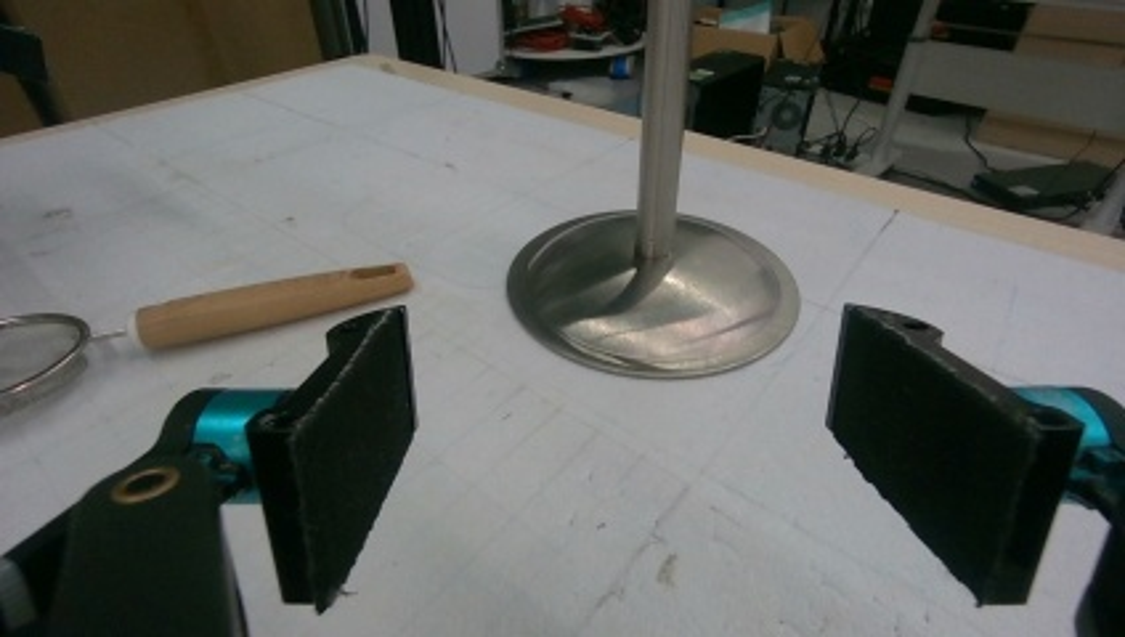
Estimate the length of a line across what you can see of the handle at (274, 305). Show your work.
Real size ≈ 2.0 cm
Endpoints: (270, 283), (278, 324)
Size in pixels = √((278 - 270)² + (324 - 283)²) = 42 px
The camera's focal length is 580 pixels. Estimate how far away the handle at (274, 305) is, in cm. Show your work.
Distance from the camera = focal length × real size / size in pixels = 580 × 2.0 / 42 = 27.6 cm
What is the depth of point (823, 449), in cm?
21.1
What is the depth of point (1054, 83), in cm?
141.6
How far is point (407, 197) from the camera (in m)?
0.381
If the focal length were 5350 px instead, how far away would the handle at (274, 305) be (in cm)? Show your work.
Distance from the camera = focal length × real size / size in pixels = 5350 × 2.0 / 42 = 254.8 cm
